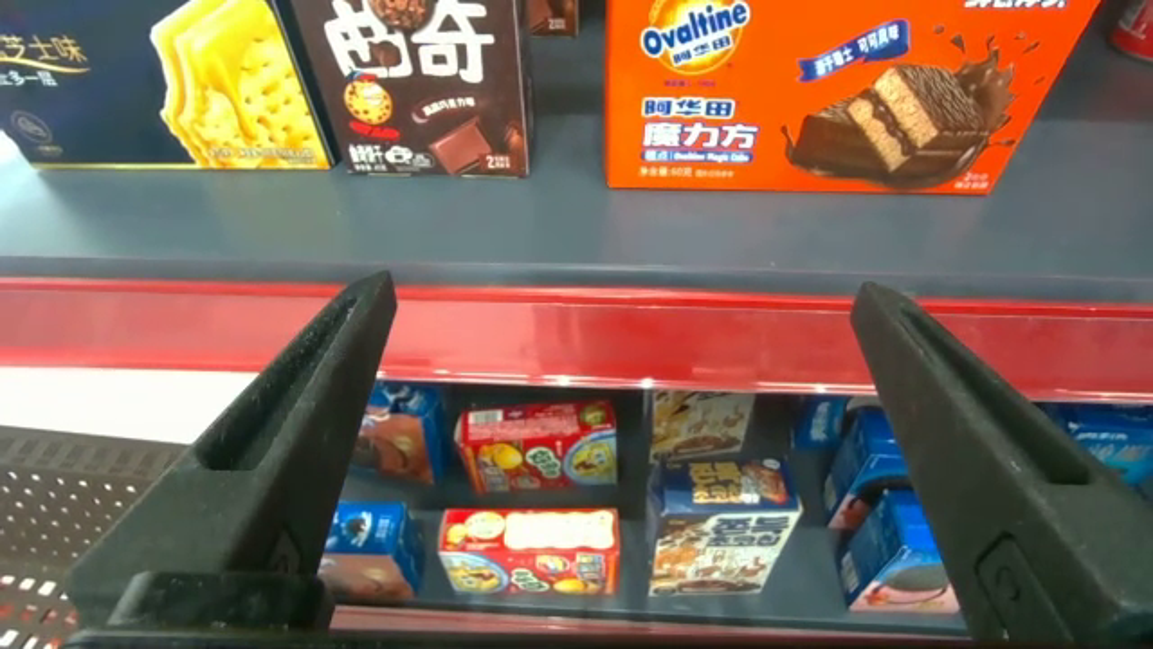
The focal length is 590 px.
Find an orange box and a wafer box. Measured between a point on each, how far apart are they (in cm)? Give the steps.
Orange box: pixel (862, 96), depth ≈ 21.7 cm
Wafer box: pixel (150, 83), depth ≈ 25.7 cm
Offset across the image ≈ 29.5 cm
Depth offset = 25.7 - 21.7 = 4.0 cm
Total distance = sqrt(offset across the image^2 + depth offset^2) = sqrt(29.5^2 + 4.0^2) = 29.8 cm
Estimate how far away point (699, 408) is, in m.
0.568
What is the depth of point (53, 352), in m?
0.254
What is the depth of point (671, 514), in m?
0.428
